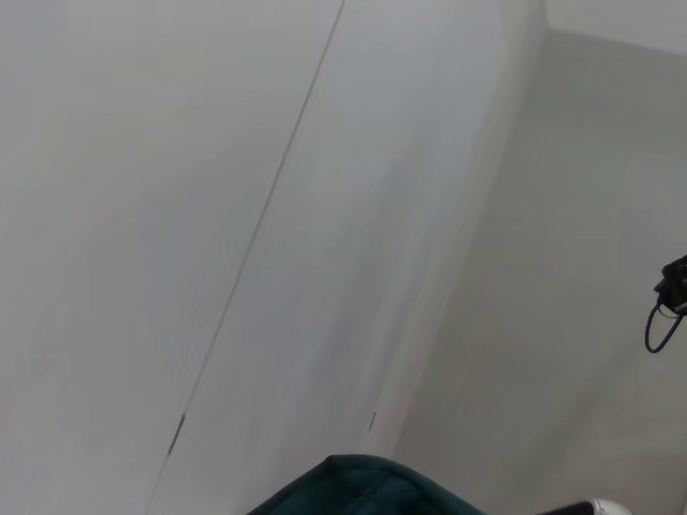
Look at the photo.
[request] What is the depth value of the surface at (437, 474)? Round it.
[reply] 5 feet
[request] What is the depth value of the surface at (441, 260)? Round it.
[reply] 5 feet
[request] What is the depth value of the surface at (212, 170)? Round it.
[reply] 2 feet
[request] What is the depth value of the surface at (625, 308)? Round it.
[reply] 5 feet
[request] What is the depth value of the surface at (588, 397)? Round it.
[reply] 5 feet
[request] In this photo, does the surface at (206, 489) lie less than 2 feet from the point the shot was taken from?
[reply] no
